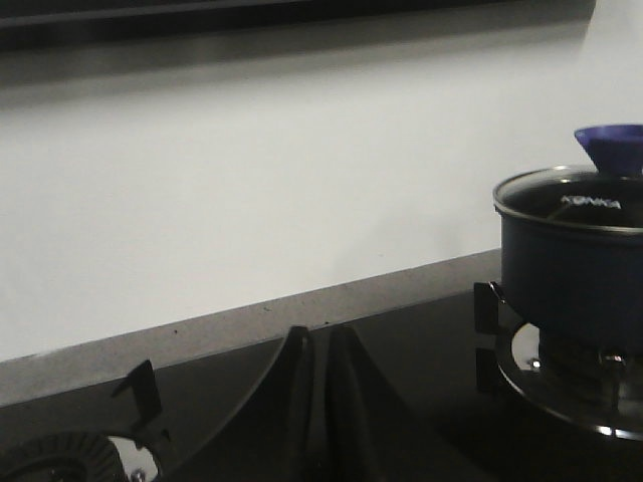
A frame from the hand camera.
When the spot at (79, 229) and the spot at (3, 35) are compared by camera distance, the farther is the spot at (79, 229).
When the spot at (475, 212) and the spot at (43, 173) are compared by camera distance, the farther is the spot at (475, 212).
The spot at (348, 72) has a depth from the camera of 547 millimeters.
The camera is separated from the spot at (92, 271) by 523 millimeters.
